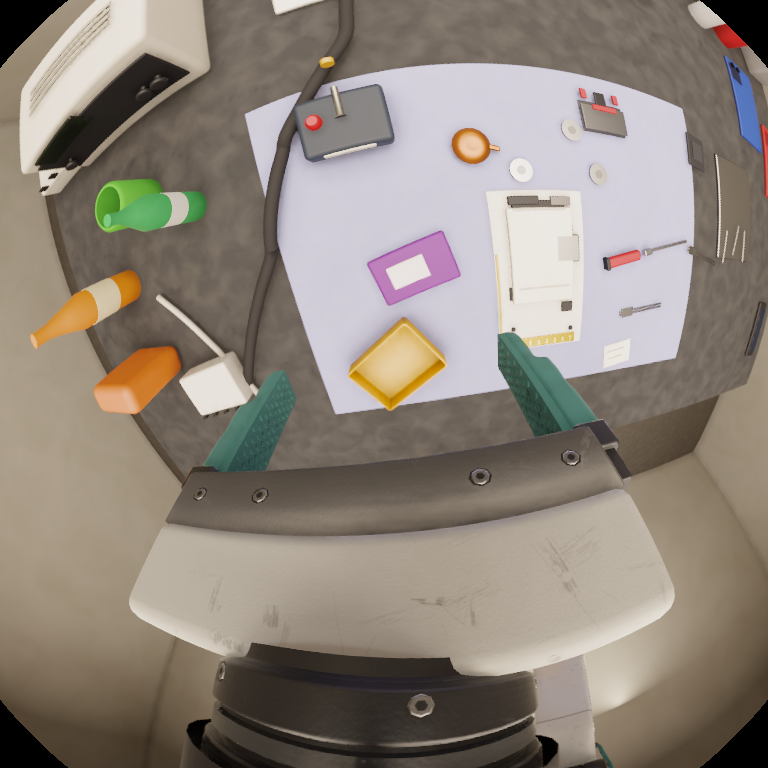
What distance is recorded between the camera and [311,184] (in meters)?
0.348

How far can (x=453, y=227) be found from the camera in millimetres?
377

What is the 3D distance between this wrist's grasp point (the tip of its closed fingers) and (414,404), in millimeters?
408

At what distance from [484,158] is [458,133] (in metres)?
0.049

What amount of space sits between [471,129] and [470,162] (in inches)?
1.98

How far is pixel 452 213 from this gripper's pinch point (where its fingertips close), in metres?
0.327

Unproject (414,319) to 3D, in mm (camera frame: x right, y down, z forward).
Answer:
(47, -100, 457)

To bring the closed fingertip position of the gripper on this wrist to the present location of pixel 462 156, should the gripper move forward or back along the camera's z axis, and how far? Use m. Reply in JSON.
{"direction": "forward", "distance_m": 0.157}

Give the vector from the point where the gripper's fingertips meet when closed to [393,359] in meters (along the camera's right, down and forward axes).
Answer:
(0.012, -0.032, 0.341)

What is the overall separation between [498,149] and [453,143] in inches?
2.49

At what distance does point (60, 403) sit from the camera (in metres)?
1.050

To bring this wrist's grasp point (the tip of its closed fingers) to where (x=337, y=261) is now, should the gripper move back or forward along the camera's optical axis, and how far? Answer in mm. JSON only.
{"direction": "forward", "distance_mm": 259}

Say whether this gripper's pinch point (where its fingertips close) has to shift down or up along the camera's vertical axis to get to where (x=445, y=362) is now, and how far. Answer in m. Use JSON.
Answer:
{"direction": "up", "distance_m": 0.025}

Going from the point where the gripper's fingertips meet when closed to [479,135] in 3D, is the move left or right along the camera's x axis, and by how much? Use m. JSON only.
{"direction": "right", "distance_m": 0.124}

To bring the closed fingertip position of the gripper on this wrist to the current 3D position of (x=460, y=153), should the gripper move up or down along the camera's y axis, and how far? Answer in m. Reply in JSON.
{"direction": "up", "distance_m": 0.298}

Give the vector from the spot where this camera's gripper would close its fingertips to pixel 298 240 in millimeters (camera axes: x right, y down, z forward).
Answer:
(-129, -203, 241)

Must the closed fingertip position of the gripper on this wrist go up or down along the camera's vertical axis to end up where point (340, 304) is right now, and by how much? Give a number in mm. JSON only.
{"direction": "up", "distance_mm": 114}

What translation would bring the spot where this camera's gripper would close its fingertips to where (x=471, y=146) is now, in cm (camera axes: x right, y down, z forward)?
(11.3, -30.7, 14.6)

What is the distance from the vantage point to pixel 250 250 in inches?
16.02

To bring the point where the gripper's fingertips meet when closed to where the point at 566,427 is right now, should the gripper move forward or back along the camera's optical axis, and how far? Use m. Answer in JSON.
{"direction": "back", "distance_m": 0.074}
